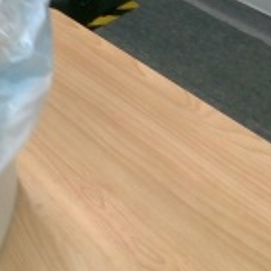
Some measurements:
Of the point at (46, 79) and the point at (145, 193), is the latter farther from the camera?
=> yes
What's the depth to the point at (54, 109)? Use centimetres.
=> The camera is 48.5 centimeters from the point at (54, 109).
I'm wondering how far the point at (145, 193) is from the point at (46, 79). Use centimetres.
=> The distance is about 19.6 centimeters.
What's the distance from my viewpoint to the point at (195, 210)? Use centimetres.
=> Close to 41.6 centimeters.
Tell me the distance from the viewpoint to the point at (105, 75). Use centimetres.
=> The camera is 53.0 centimeters from the point at (105, 75).
How much farther into the scene does the point at (232, 31) lie than the point at (121, 249)? Use centimetres.
=> Approximately 122.6 centimeters.
Please give distance of the point at (121, 249) from the point at (54, 109). Use centimetres.
=> 18.5 centimeters or so.
How much is the distance from the point at (232, 31) to the point at (195, 210)? Use centimetres.
=> That's roughly 131.6 centimeters.
